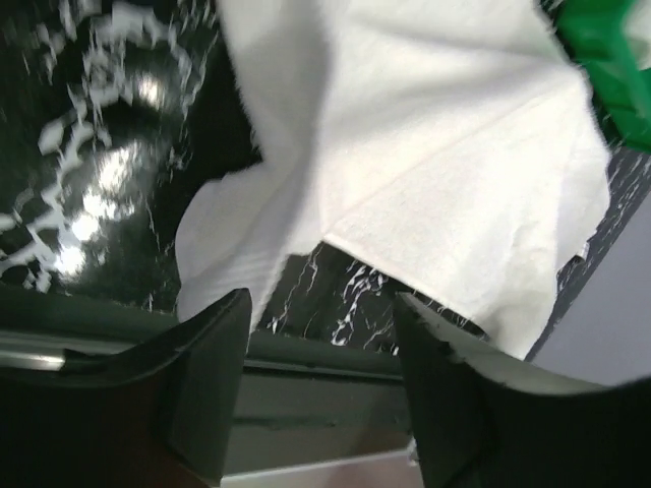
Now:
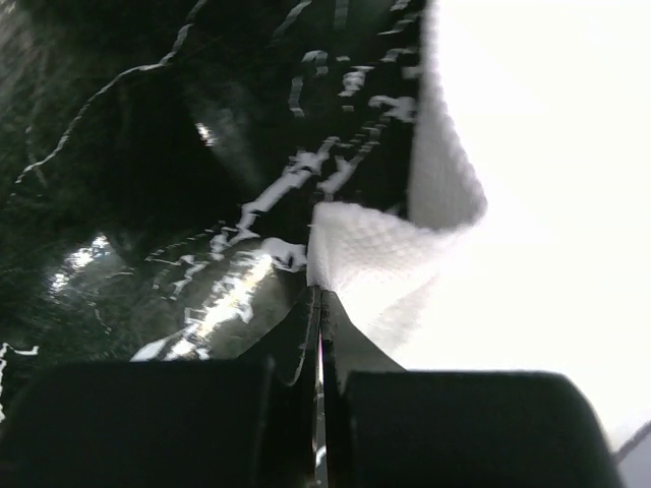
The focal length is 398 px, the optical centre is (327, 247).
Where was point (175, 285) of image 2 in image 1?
[45, 65]
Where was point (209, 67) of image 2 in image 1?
out of view
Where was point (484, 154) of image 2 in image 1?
out of view
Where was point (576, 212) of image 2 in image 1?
out of view
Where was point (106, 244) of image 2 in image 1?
out of view
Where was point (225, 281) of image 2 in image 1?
[91, 58]
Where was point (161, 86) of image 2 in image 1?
out of view
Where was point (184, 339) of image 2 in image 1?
[80, 122]
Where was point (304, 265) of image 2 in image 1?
[163, 38]
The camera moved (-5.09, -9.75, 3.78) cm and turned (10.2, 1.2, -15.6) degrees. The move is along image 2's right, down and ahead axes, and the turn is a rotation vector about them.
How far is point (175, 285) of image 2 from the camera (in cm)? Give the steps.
Same point in image 1: (45, 65)
Lens distortion: small
With the camera's turn undone = (45, 65) rotated by (-10.2, -1.2, 15.6) degrees = (101, 78)
Parallax in y = 78 - 285 = -207 px
Pixels from centre = 78 - 247 = -169 px
Depth = (focal length · move down - pixels from centre · move ahead) / parallax = (398 · (-9.75) - (-169) · 3.78) / (-207) = (-3880.5 - (-638.82)) / (-207) = -3241.68 / (-207) = 15.7 cm
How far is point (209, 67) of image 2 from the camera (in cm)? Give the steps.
Same point in image 1: out of view, so can't triangulate
Depth by eye ≈ 12.5 cm
